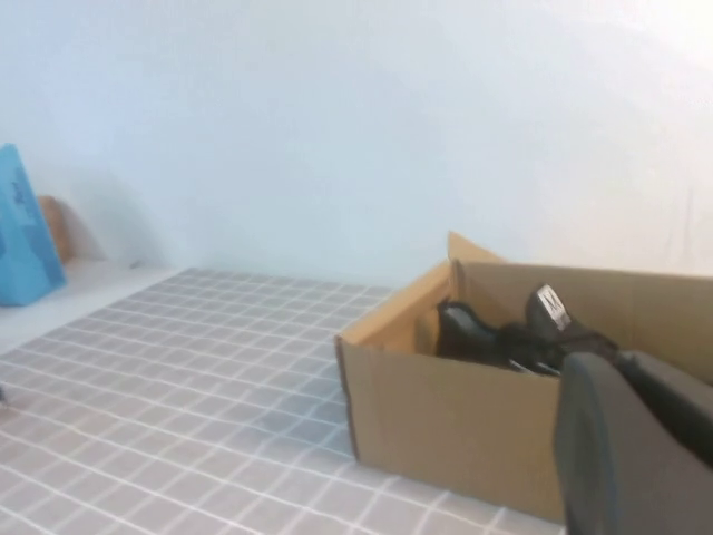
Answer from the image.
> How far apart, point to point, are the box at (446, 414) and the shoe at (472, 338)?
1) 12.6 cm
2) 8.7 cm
1
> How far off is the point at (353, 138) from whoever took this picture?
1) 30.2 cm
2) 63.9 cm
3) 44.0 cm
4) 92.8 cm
4
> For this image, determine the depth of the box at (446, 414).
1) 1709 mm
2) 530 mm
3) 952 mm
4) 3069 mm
2
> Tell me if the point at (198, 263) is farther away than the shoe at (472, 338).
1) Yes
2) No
1
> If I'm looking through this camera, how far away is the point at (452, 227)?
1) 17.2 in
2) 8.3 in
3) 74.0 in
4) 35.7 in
4
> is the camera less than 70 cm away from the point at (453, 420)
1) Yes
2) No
1
